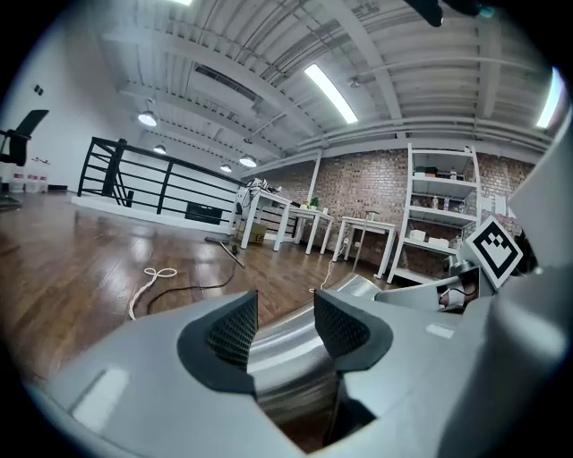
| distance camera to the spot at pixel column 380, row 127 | 1975 mm |
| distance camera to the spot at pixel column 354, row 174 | 2604 mm |
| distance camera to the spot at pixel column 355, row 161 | 2619 mm |
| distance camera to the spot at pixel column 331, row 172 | 3055 mm |
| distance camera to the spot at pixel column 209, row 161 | 5104 mm |
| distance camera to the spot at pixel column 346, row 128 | 2346 mm |
